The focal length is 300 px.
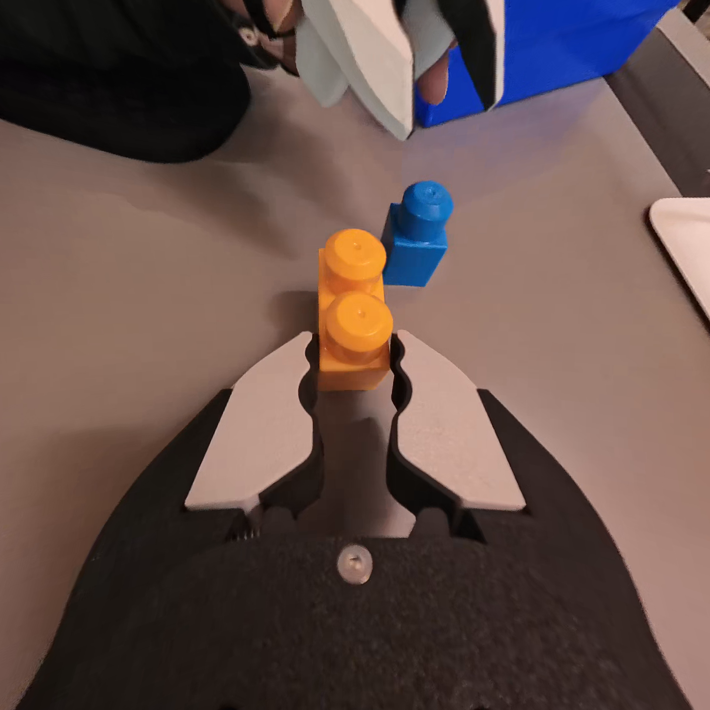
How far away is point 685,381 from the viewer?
19.6 centimetres

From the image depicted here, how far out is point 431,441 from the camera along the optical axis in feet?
0.249

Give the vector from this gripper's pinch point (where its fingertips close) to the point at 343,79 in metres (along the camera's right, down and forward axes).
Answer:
(-0.005, -0.102, -0.024)

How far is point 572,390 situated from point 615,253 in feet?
0.426

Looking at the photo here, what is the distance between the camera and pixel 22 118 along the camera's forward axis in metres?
0.208

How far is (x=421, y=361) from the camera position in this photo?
0.106m

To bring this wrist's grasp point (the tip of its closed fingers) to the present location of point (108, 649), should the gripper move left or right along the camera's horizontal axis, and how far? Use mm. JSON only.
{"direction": "left", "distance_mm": 34}

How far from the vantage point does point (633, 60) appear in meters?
0.346

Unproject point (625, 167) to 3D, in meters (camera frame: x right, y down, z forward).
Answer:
(0.246, -0.171, 0.272)

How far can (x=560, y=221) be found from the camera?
238mm

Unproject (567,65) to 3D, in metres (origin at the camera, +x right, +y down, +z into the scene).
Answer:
(0.198, -0.269, 0.277)

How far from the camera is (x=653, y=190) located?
26.4cm

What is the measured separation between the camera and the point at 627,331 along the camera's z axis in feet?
0.675

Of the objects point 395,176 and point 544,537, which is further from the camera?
point 395,176

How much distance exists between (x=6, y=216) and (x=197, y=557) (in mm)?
263

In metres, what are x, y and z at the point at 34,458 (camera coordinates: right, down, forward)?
(-0.152, 0.049, 0.141)

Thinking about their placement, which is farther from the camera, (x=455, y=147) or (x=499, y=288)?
(x=455, y=147)

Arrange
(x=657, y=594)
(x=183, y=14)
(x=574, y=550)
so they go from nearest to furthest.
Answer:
1. (x=574, y=550)
2. (x=657, y=594)
3. (x=183, y=14)

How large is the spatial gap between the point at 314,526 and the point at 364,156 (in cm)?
26.3

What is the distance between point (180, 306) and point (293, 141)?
0.164 m

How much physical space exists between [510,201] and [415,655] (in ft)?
0.931

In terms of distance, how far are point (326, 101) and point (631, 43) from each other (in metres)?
0.377

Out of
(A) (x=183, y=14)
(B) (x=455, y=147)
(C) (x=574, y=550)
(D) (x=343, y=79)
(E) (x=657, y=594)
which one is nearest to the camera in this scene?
(C) (x=574, y=550)

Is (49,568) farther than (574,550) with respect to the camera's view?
Yes

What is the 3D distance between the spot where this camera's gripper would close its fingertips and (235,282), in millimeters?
94

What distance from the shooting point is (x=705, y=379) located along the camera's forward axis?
0.198m

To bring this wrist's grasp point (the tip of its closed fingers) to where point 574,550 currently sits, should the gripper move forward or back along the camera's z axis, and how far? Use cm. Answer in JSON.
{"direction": "back", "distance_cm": 8.9}
